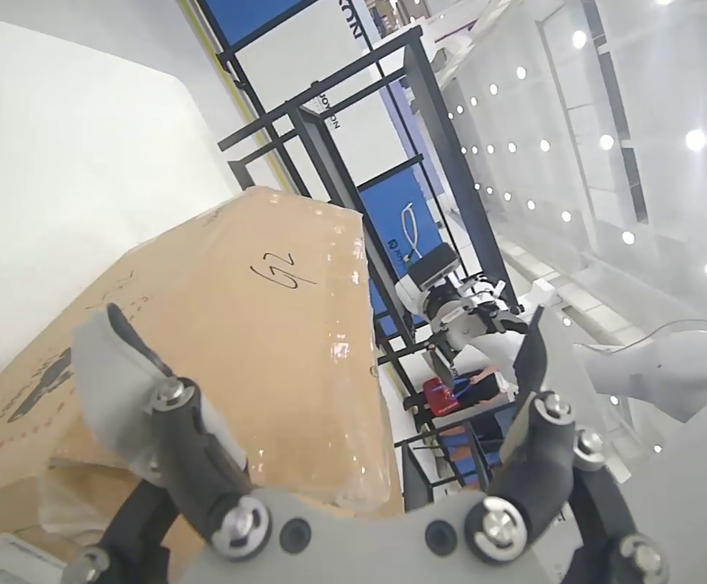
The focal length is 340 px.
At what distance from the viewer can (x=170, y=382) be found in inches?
3.22

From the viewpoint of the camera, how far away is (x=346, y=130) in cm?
287.1

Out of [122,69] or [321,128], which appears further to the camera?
[321,128]

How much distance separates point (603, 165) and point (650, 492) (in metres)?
5.779

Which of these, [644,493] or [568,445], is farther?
[644,493]

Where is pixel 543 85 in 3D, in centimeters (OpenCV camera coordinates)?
(279.1, -303.8, 476.3)

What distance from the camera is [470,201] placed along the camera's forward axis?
0.945m

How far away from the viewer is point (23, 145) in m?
0.315

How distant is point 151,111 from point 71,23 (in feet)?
4.752

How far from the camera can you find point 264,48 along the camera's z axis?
2.691 m

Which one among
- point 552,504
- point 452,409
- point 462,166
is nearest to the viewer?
point 552,504

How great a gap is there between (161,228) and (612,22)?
559.4 centimetres

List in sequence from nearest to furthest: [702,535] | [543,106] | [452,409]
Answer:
1. [702,535]
2. [452,409]
3. [543,106]

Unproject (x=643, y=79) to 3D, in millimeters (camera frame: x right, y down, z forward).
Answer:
(3437, -2524, 3667)

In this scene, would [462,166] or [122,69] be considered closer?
[122,69]

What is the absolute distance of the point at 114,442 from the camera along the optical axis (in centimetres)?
7.8

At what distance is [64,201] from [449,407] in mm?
3758

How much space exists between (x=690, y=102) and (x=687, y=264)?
82.91 inches

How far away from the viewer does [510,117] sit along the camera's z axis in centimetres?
533.9

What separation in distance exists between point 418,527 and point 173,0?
3360 mm

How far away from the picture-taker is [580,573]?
6.5 cm

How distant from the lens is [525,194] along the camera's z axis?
5811mm

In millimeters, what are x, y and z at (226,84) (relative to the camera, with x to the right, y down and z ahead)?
(-1011, -1640, 2702)
